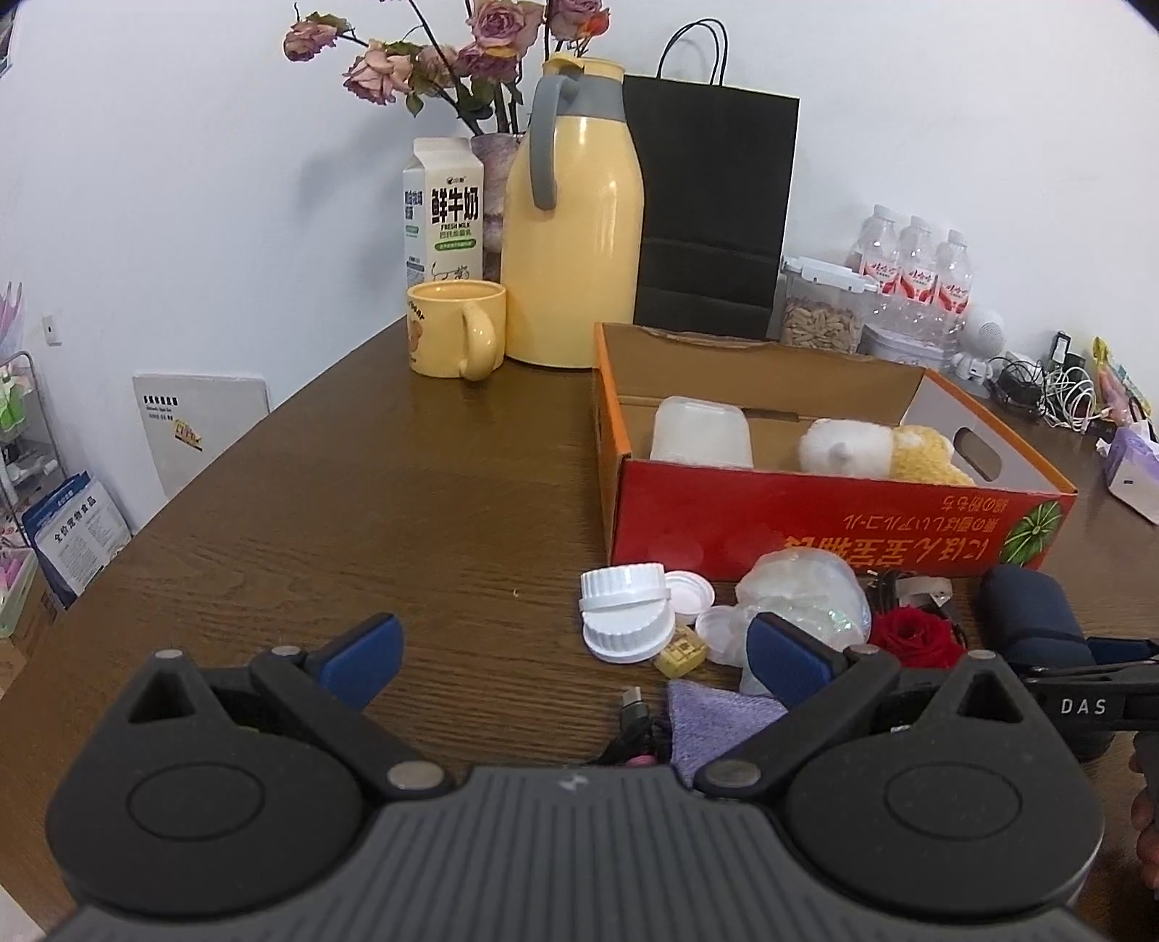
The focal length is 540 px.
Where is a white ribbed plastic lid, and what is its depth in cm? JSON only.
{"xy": [622, 613], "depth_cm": 22.4}
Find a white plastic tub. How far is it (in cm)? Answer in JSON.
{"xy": [701, 432], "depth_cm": 33.5}
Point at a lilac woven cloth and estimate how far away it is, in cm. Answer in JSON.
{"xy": [717, 721], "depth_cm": 19.5}
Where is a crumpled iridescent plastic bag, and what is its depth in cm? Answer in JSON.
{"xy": [805, 597], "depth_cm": 19.2}
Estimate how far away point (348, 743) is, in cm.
6.5
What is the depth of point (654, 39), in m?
0.53
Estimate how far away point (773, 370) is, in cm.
44.6
